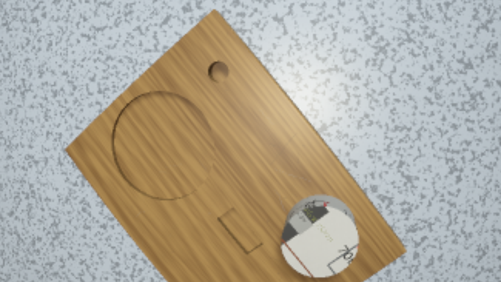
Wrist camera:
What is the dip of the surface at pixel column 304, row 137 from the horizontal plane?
about 1 deg
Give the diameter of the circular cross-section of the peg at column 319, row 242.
about 3.2cm
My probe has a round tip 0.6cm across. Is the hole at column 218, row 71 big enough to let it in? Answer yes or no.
yes
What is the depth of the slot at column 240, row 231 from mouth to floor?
about 0.3cm
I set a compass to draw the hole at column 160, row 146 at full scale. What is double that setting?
about 5.2cm
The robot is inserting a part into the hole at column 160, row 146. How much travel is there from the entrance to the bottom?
about 0.3cm
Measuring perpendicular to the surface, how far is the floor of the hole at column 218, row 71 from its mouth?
about 0.7cm
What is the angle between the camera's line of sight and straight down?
about 13 deg
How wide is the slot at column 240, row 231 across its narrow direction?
about 1.0cm
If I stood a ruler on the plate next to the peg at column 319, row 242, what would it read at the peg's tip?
about 1.7cm
